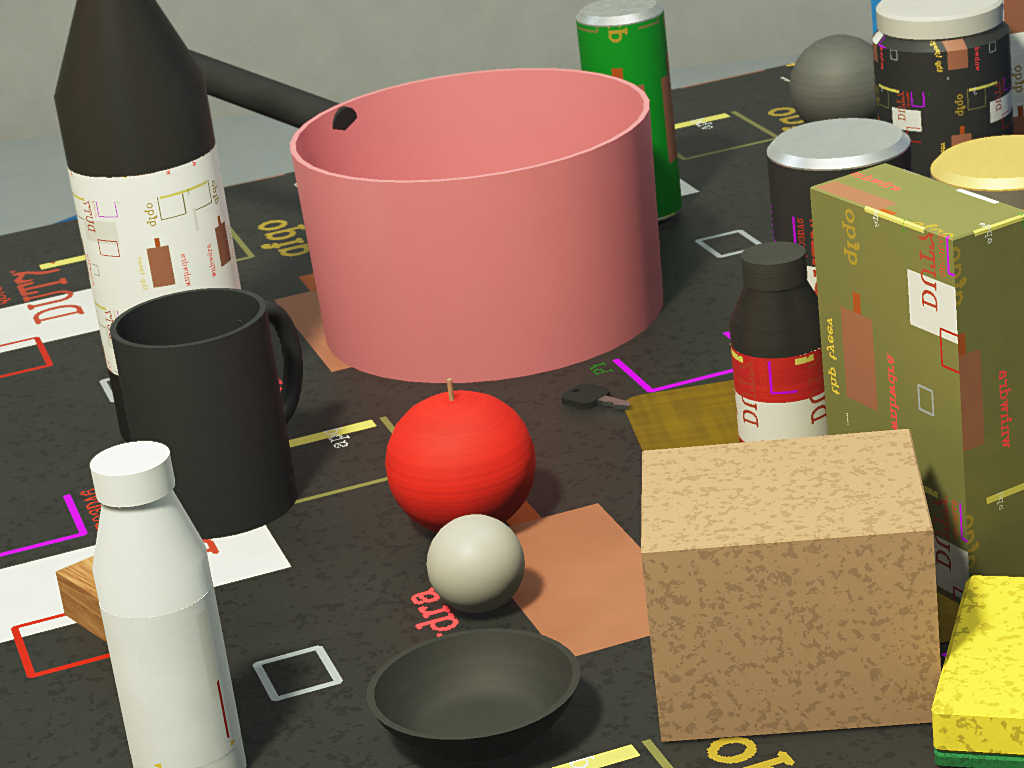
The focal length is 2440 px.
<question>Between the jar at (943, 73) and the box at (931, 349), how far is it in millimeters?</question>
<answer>498</answer>
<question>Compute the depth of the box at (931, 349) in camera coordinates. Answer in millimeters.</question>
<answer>984</answer>
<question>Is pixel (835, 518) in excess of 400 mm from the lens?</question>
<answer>yes</answer>
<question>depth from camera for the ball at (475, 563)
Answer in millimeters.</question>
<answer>1041</answer>
